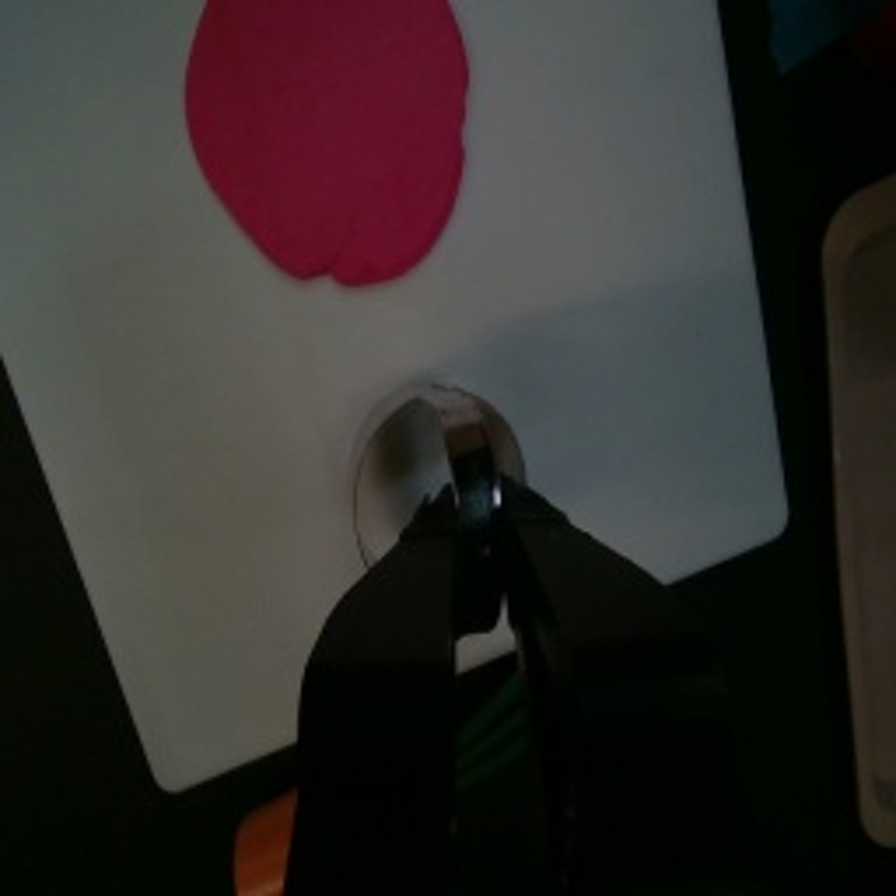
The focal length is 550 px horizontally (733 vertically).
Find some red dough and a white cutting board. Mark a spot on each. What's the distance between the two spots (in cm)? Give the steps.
Red dough: at (330, 131), depth ≈ 19.4 cm
White cutting board: at (194, 407), depth ≈ 19.9 cm
Gap across the image ≈ 8.9 cm
Depth gap = 19.9 - 19.4 = 0.5 cm
Total distance = √(gap across the image² + depth gap²) = √(8.9² + 0.5²) = 8.9 cm
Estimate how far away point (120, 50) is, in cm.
18.1
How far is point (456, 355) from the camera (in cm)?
20.7
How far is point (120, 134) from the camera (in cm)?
18.6
